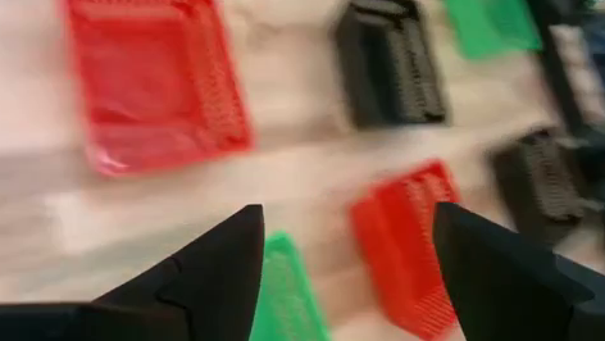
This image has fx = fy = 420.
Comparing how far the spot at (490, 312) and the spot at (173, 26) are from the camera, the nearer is the spot at (490, 312).
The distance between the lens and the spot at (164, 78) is 356 mm.
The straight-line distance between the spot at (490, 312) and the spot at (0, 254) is 308 mm.
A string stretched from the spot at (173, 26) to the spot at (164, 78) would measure 53 mm.
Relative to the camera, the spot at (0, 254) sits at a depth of 277 mm.
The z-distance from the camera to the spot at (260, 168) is 389 mm.
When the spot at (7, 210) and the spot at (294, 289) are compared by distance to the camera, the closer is the spot at (7, 210).
